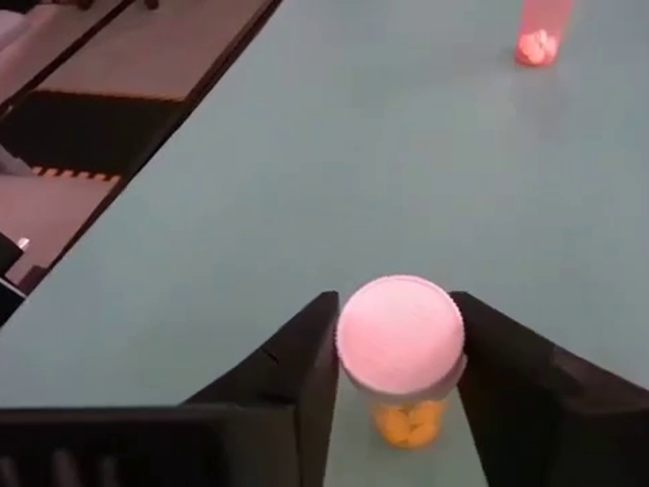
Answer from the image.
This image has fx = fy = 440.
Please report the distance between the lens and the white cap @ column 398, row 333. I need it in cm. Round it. 8 centimetres.
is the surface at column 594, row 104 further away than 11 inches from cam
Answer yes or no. No.
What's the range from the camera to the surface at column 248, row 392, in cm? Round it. 6 centimetres.
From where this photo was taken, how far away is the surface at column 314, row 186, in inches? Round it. 8 inches.
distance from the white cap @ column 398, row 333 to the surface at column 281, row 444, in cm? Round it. 4 centimetres.
